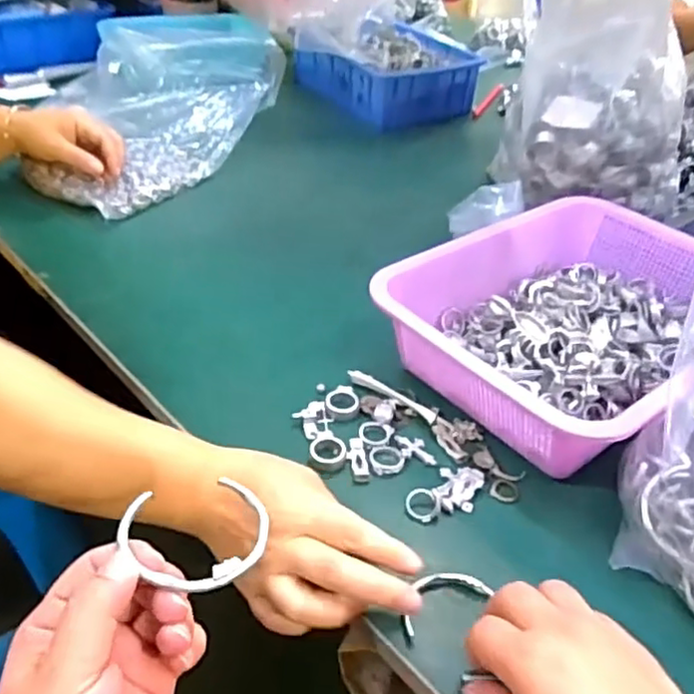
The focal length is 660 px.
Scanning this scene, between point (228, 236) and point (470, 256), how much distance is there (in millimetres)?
289

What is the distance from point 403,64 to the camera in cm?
100.5

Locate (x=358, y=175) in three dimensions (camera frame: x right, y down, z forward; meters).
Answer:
(0.015, -0.222, 0.863)

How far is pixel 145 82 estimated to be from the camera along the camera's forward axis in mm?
829

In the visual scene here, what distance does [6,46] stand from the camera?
1.070 metres

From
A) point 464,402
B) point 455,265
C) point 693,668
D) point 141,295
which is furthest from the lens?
point 141,295

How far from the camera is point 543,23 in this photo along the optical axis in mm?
653

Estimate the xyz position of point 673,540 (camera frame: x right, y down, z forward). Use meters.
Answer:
(0.195, 0.116, 0.397)

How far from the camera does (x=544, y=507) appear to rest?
445mm

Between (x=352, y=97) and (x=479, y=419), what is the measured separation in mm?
680

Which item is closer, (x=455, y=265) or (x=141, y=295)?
(x=455, y=265)

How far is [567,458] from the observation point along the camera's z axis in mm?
441

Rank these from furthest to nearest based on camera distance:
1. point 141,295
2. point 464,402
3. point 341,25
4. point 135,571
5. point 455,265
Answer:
point 341,25 > point 141,295 > point 455,265 > point 464,402 > point 135,571

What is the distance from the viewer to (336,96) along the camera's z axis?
40.89 inches

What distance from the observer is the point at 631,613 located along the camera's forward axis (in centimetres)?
39.1

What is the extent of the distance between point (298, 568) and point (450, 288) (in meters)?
0.294

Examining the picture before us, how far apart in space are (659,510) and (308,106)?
0.850 metres

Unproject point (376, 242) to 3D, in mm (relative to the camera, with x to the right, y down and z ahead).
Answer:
(33, -116, 742)

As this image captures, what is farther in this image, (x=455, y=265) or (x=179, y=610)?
(x=455, y=265)

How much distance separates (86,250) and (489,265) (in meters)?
0.404

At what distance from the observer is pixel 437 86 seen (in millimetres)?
987

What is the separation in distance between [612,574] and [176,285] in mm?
464
